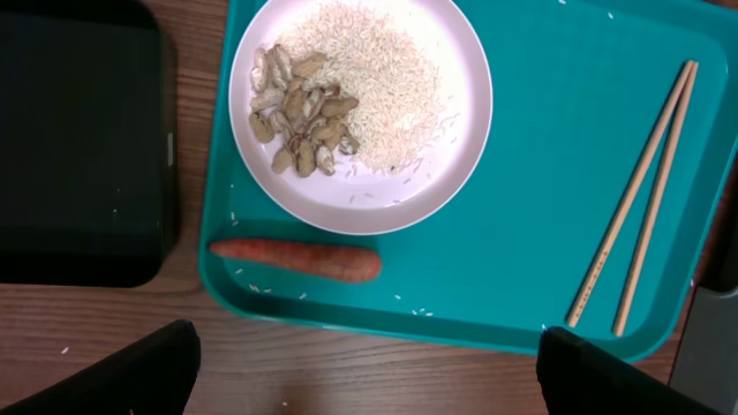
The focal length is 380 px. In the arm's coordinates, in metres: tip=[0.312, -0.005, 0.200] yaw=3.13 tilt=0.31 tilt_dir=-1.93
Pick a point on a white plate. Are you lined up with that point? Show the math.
White plate: at (367, 203)
Going straight down, the gripper lands at: (341, 209)
Error right in the image ~ 0.021 m
Error up in the image ~ 0.005 m
Image right, in the arm's axes = (cos(yaw), sin(yaw)) = (cos(3.13), sin(3.13)) = (-1.000, 0.012)
Image up, in the arm's axes = (-sin(yaw), cos(yaw)) = (-0.012, -1.000)
Move = error right * image right + error up * image up = 0.021 * (-1.000, 0.012) + 0.005 * (-0.012, -1.000) = (-0.021, -0.005) m
New position = tip + move = (0.312, -0.005) + (-0.021, -0.005) = (0.291, -0.010) m
Length of the move = sqrt((-0.021)**2 + (-0.005)**2) = 0.022 m
Lined up (within 0.02 m)? 0.022 >= 0.02, so no
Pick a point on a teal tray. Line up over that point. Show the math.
Teal tray: at (486, 265)
Going straight down, the gripper lands at: (341, 209)
Error right in the image ~ 0.124 m
Error up in the image ~ -0.050 m
Image right, in the arm's axes = (cos(yaw), sin(yaw)) = (cos(3.13), sin(3.13)) = (-1.000, 0.012)
Image up, in the arm's axes = (-sin(yaw), cos(yaw)) = (-0.012, -1.000)
Move = error right * image right + error up * image up = 0.124 * (-1.000, 0.012) + (-0.050) * (-0.012, -1.000) = (-0.123, 0.051) m
New position = tip + move = (0.312, -0.005) + (-0.123, 0.051) = (0.189, 0.046) m
Length of the move = sqrt((-0.123)**2 + 0.051**2) = 0.133 m
Lined up before the move (within 0.02 m)? 0.133 >= 0.02, so no
